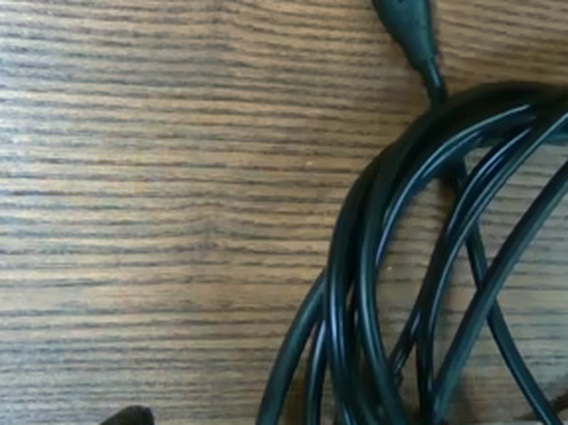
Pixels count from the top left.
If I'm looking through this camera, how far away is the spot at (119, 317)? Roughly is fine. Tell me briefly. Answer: 135 mm from the camera.
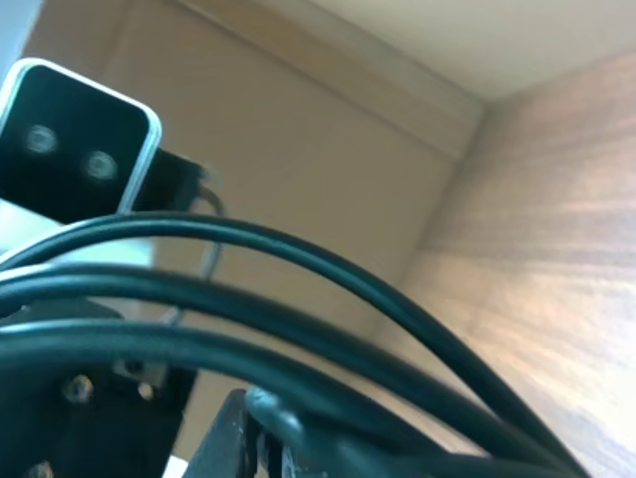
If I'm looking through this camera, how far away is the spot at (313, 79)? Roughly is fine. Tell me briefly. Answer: 827 mm from the camera.
